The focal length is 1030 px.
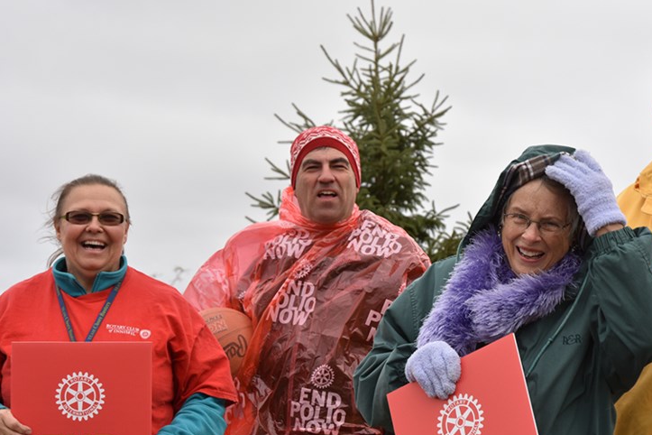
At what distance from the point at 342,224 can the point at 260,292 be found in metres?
0.45

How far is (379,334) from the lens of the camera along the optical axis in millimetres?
3019

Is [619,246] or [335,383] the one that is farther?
[335,383]

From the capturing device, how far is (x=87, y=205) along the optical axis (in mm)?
3569

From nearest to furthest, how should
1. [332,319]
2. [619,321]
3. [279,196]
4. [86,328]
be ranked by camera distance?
[619,321]
[86,328]
[332,319]
[279,196]

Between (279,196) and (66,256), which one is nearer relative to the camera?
(66,256)

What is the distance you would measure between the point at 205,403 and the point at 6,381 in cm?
66

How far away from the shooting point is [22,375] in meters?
3.30

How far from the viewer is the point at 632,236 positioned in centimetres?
261

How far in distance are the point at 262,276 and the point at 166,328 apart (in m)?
0.93

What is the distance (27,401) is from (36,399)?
3cm

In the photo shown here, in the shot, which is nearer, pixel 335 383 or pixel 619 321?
pixel 619 321

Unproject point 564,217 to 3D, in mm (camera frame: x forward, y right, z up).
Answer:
(2722, 636, 1)

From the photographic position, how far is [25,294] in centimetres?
354

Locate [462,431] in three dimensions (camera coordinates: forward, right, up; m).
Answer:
(2.61, 0.35, -0.55)

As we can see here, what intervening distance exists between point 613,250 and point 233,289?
2192 mm

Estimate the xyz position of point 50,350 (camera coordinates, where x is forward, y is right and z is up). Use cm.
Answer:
(330, -88, -43)

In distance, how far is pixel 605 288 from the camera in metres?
2.57

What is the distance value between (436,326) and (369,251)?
4.88 ft

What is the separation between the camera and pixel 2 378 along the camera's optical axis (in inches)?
136

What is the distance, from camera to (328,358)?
405 cm

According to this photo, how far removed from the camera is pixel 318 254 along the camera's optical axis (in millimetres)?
4280

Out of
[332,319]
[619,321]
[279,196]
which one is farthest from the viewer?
[279,196]
